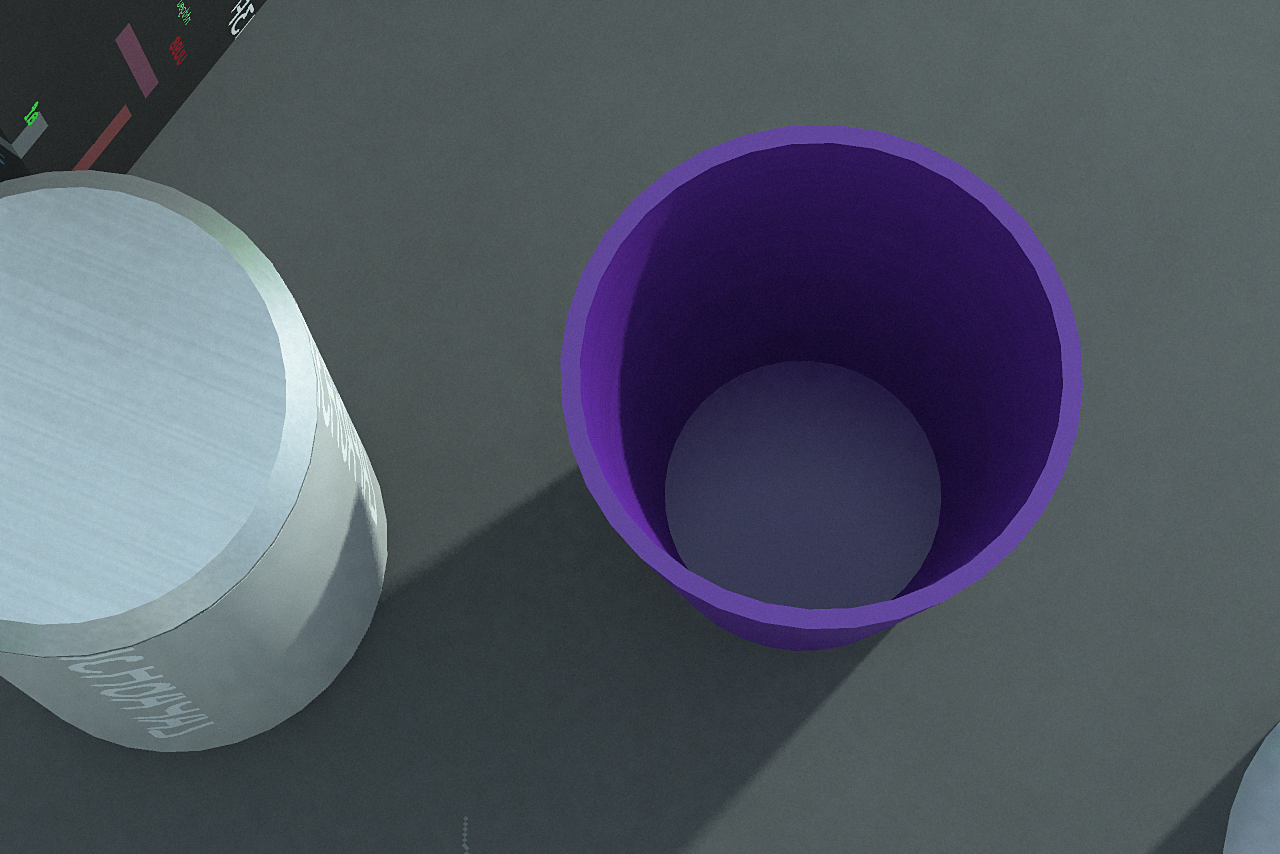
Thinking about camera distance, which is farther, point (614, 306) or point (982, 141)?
point (982, 141)

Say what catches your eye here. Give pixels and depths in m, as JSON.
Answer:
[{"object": "cup", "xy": [820, 381], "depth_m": 0.548}]

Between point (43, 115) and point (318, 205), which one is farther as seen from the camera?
point (318, 205)

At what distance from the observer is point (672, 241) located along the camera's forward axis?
0.48 metres

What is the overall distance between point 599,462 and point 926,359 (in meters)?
0.09

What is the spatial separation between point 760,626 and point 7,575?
4.52 inches

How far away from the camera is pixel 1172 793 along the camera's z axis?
53.3cm

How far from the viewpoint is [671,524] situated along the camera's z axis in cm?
54.2

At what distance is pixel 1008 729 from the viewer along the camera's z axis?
1.760 feet

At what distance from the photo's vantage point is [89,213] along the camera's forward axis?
1.467 feet

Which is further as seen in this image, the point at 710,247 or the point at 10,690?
the point at 10,690

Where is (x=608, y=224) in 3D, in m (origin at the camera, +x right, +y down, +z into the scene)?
(-0.006, -0.038, 0.560)

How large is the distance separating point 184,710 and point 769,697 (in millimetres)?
108

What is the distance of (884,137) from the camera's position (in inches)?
18.46

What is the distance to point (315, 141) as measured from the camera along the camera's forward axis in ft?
1.85

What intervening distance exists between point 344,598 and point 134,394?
3.05 inches

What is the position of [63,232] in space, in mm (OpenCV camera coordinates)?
(-85, -29, 446)

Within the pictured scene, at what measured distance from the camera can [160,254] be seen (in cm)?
44.5
